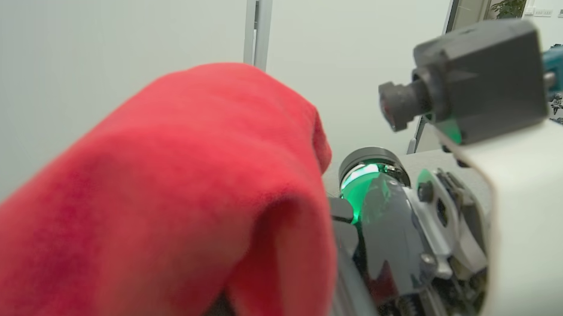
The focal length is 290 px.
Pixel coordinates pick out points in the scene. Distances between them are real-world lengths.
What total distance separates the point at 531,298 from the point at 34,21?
0.778 metres

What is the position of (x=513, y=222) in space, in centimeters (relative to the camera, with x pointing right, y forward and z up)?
(5.4, 7.0, -1.5)

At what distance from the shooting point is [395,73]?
126.1cm

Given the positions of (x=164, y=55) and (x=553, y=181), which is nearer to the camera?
(x=553, y=181)

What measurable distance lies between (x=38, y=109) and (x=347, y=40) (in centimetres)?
93.9

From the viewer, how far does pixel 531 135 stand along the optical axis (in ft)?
0.271

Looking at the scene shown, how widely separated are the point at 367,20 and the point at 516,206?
114.6 cm

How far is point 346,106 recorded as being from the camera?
3.827 feet

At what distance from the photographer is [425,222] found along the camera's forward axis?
0.356ft

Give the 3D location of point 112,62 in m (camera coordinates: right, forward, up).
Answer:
(-0.388, 0.642, 0.221)

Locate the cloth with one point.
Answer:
(167, 199)

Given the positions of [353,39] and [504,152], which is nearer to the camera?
[504,152]

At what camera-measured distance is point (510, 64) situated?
7.9cm

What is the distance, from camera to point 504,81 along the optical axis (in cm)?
8.1

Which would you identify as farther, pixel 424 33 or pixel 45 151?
pixel 424 33

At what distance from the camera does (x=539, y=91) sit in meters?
0.080

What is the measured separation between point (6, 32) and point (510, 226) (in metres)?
0.777

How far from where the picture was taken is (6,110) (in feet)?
1.818
